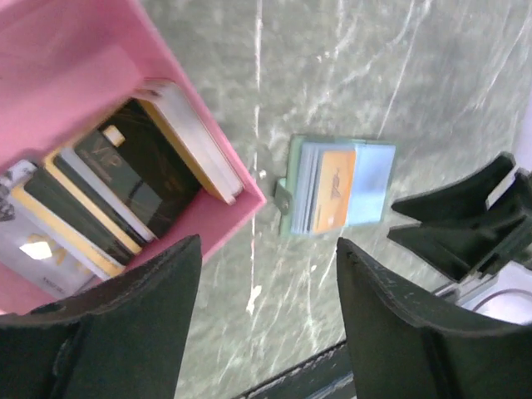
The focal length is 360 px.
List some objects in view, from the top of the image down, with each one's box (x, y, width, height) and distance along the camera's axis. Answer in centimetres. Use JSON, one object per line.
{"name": "book", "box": [139, 82, 105, 122], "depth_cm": 20.9}
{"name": "book", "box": [60, 101, 142, 140], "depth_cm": 23.8}
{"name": "book", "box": [10, 169, 124, 110], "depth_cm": 21.5}

